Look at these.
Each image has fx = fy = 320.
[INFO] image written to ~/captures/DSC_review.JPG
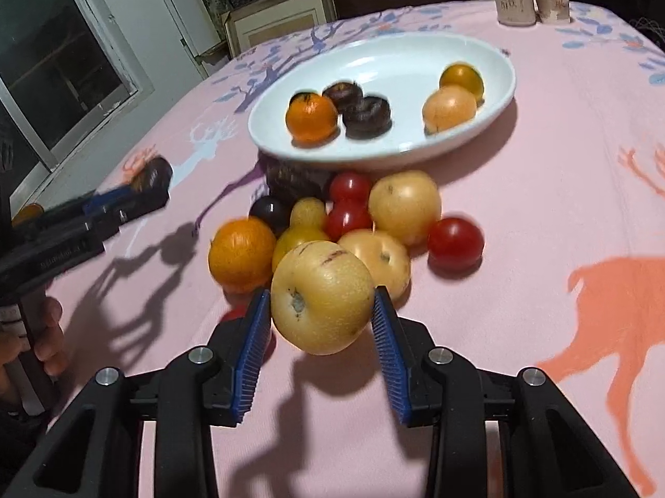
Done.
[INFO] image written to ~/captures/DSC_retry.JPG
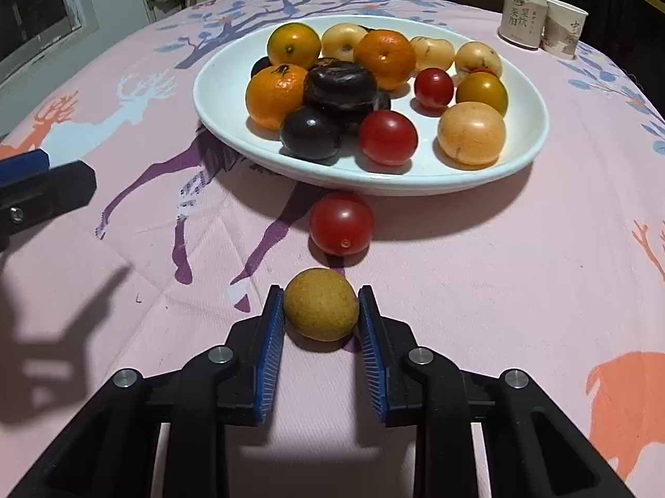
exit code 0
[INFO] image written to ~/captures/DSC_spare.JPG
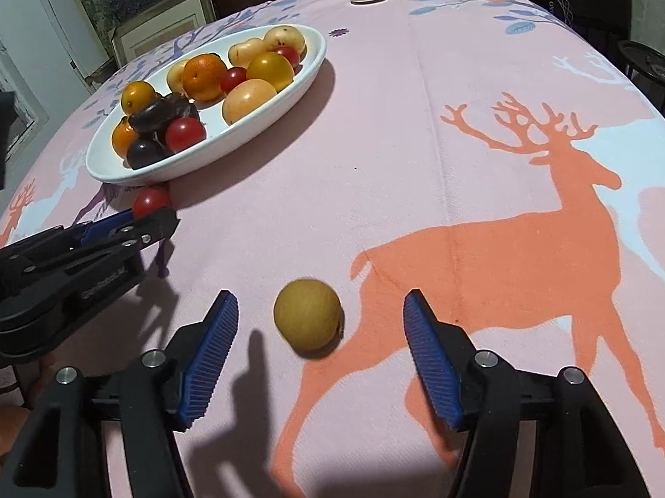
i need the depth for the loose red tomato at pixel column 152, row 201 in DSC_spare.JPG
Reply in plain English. The loose red tomato at pixel column 152, row 201 in DSC_spare.JPG sits 19 centimetres from the camera.
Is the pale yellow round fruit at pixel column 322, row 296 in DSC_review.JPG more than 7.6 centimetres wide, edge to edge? no
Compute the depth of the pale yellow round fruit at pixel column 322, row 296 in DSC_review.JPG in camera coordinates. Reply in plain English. The distance from the camera to the pale yellow round fruit at pixel column 322, row 296 in DSC_review.JPG is 11 centimetres.
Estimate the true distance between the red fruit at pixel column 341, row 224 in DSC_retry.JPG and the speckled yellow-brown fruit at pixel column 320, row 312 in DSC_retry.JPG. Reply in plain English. Measured in 3D, the distance from the red fruit at pixel column 341, row 224 in DSC_retry.JPG to the speckled yellow-brown fruit at pixel column 320, row 312 in DSC_retry.JPG is 4 centimetres.
